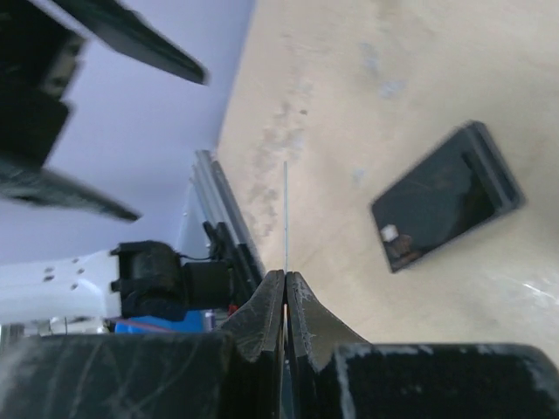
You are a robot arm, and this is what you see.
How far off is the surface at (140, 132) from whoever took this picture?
651 mm.
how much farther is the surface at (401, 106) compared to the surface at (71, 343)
233 mm.
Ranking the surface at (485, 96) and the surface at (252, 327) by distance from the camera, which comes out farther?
The surface at (485, 96).
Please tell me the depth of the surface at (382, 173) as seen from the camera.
281 mm.
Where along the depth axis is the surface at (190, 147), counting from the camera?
699 mm.
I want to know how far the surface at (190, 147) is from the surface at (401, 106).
500 mm.
